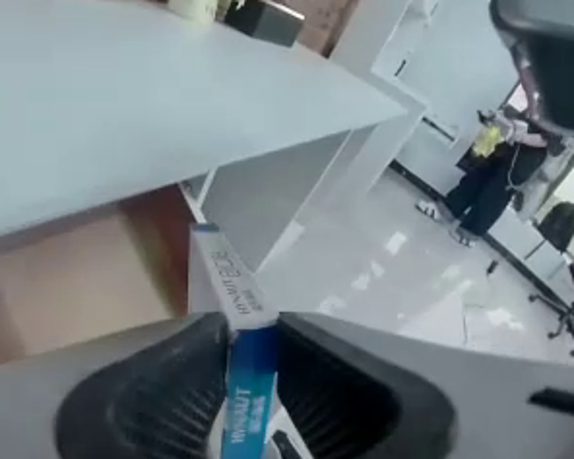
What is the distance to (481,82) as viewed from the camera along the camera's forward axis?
199.0 centimetres

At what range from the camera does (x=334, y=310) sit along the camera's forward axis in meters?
1.202

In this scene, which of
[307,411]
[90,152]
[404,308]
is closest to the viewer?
[307,411]

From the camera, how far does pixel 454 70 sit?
2.030 m

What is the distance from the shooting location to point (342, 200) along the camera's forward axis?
176.3 centimetres

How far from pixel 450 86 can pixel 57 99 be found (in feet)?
8.881

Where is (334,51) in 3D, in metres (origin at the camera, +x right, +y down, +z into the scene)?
(0.289, -0.970, 1.412)

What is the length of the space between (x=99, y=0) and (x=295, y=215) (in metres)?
0.771

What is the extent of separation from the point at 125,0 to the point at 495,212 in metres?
2.580

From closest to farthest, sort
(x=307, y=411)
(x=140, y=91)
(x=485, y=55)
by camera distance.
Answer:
1. (x=307, y=411)
2. (x=140, y=91)
3. (x=485, y=55)

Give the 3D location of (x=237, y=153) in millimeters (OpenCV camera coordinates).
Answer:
(-39, -60, 226)

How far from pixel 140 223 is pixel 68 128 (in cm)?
24.6

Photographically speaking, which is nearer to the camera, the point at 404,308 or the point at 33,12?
the point at 33,12

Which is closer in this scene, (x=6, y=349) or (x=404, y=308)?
(x=6, y=349)

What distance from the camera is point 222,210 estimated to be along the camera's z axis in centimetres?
108.5

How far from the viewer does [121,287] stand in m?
0.338

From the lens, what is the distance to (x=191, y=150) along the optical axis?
0.198 m

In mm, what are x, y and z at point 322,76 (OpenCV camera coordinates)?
(97, -372, 650)

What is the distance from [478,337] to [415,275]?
51.4 cm

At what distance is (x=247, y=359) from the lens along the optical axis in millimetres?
111

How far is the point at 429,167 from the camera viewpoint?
7.936 ft

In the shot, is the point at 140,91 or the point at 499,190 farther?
the point at 499,190

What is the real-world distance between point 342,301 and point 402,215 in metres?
1.044
